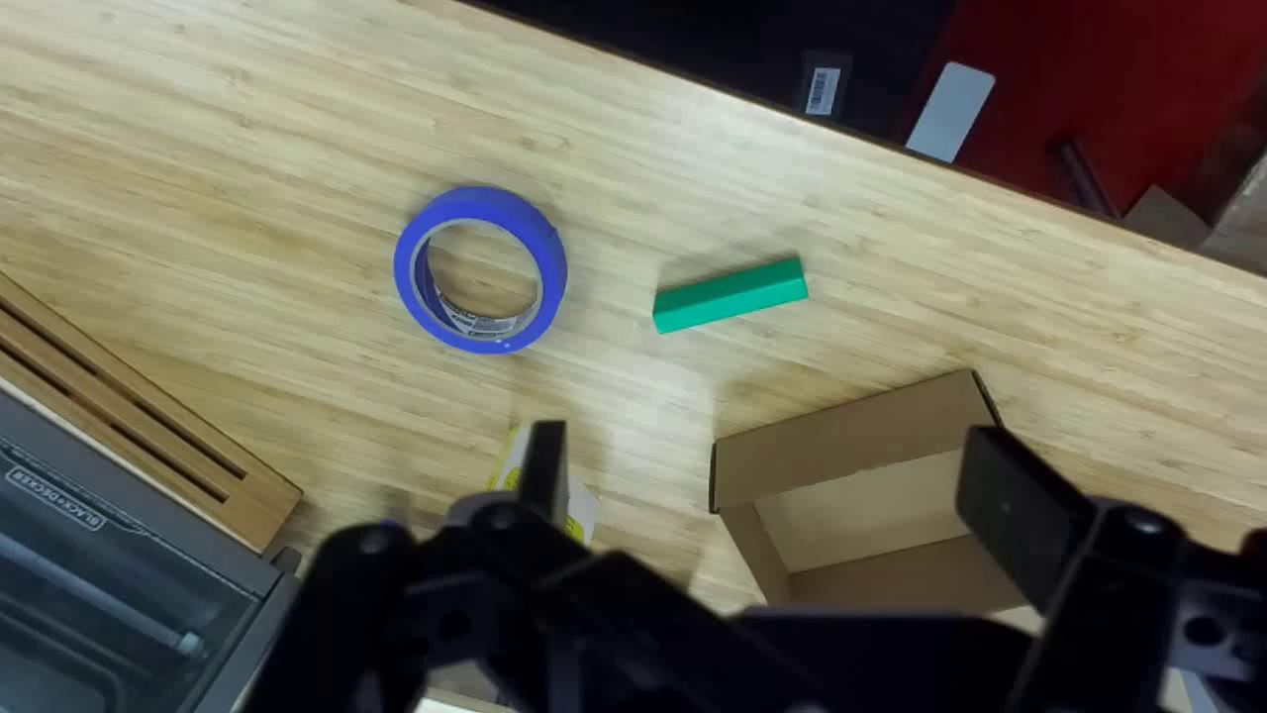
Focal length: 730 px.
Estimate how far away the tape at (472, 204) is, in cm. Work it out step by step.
Physical size ≈ 10.1 cm
Opposite edges: (422, 210), (543, 332)
Apparent size = sqrt((543 - 422)^2 + (332 - 210)^2) = 172 px
Depth = focal length * physical size / apparent size = 730 * 10.1 / 172 = 42.9 cm
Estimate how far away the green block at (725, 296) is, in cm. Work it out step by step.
Physical size ≈ 8.9 cm
Opposite edges: (653, 314), (803, 277)
Apparent size = sqrt((803 - 653)^2 + (314 - 277)^2) = 154 px
Depth = focal length * physical size / apparent size = 730 * 8.9 / 154 = 42.2 cm
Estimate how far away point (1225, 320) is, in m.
0.427
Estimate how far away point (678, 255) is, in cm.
44.2
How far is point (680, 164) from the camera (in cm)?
41.2
